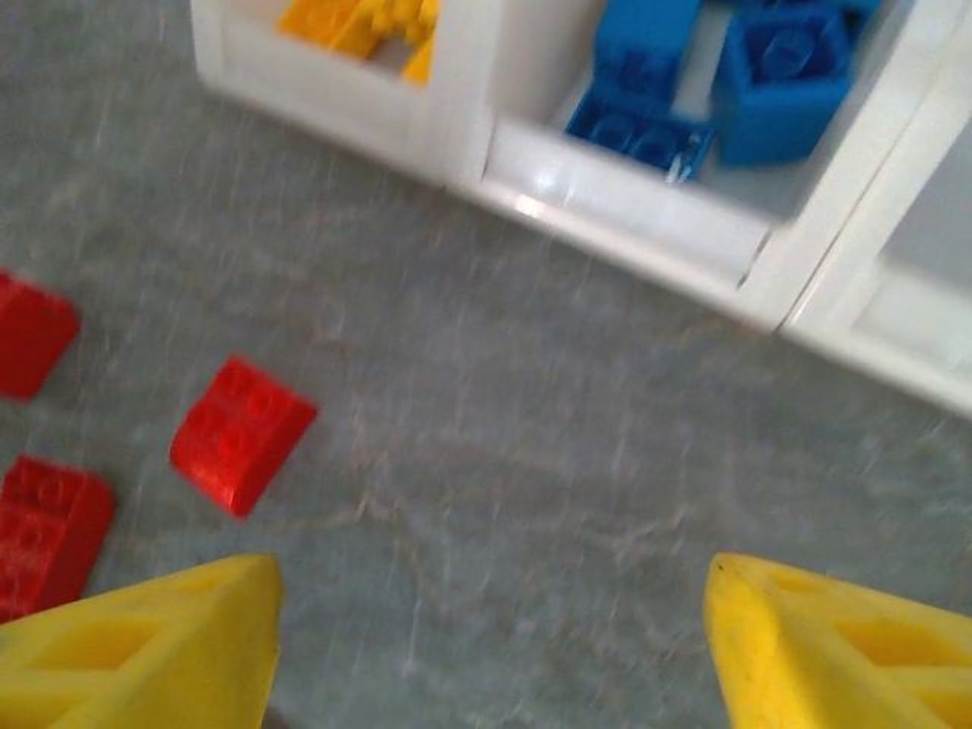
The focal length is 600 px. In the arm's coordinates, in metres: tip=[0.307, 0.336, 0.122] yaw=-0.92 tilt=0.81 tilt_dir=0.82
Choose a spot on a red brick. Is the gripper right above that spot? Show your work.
Red brick: at (240, 432)
Where the gripper would land: (550, 576)
Gap right in the image ≈ -0.099 m
Gap up in the image ≈ 0.045 m
Image right, in the arm's axes = (cos(yaw), sin(yaw)) = (cos(-0.92), sin(-0.92)) = (0.606, -0.796)
Image up, in the arm's axes = (-sin(yaw), cos(yaw)) = (0.796, 0.606)
Move = gap right · image right + gap up · image up = -0.099 · (0.606, -0.796) + 0.045 · (0.796, 0.606) = (-0.024, 0.106) m
New position = tip + move = (0.307, 0.336) + (-0.024, 0.106) = (0.283, 0.442) m
Distance to move = √((-0.024)² + 0.106²) = 0.109 m
Lined up (within 0.02 m)? 0.109 ≥ 0.02, so no
